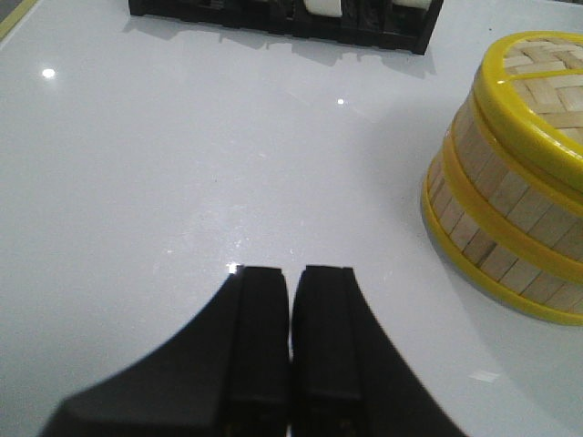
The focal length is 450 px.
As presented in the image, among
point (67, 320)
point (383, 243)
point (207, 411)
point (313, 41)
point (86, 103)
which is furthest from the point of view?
point (313, 41)

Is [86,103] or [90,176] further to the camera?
[86,103]

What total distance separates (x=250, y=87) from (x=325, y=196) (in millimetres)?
180

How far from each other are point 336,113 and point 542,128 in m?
0.253

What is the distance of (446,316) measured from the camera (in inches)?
14.06

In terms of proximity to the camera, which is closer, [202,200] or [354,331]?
[354,331]

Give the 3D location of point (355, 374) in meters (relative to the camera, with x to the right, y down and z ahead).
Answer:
(0.011, 0.030, 0.077)

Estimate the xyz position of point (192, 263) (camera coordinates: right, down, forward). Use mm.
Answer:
(-81, 53, 362)

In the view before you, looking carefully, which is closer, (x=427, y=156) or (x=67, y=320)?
(x=67, y=320)

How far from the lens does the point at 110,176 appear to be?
413mm

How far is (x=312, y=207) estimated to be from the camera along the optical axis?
16.37 inches

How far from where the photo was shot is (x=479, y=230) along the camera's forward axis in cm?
35.4

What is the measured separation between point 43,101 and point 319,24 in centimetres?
34.5

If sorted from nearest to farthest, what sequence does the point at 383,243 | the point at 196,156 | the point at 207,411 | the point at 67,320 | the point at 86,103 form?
1. the point at 207,411
2. the point at 67,320
3. the point at 383,243
4. the point at 196,156
5. the point at 86,103

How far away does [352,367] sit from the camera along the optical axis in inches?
3.08

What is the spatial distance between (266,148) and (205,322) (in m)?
0.381

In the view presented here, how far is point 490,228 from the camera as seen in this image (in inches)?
13.51

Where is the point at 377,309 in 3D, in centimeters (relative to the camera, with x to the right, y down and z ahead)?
(6.7, 8.8, 35.4)

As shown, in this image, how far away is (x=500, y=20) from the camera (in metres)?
0.704

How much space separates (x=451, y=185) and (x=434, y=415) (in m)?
0.328

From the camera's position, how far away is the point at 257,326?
0.295 ft

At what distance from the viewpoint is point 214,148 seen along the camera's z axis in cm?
45.1

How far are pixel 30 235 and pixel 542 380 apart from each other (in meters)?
0.410
